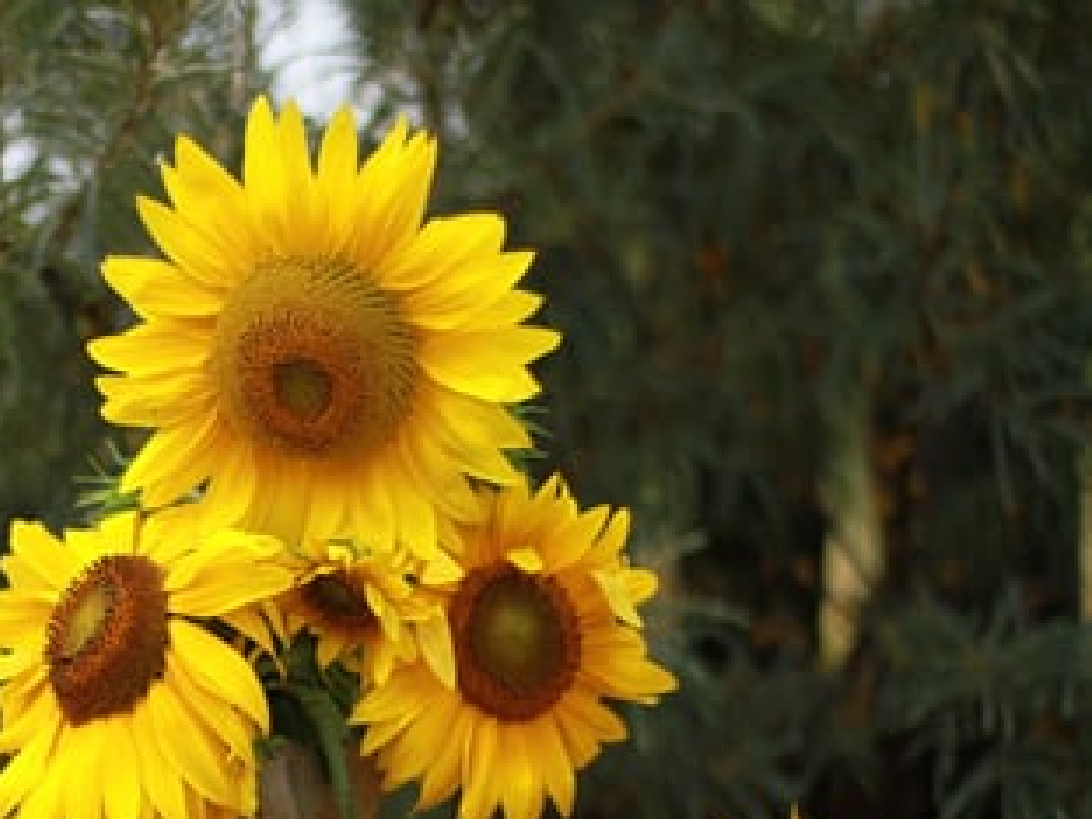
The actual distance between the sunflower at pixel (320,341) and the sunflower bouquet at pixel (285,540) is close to 9 centimeters.
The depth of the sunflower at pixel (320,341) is 173 centimeters.
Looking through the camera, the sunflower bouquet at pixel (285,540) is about 176 centimeters away.
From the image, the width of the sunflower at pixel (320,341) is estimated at 21 centimeters.
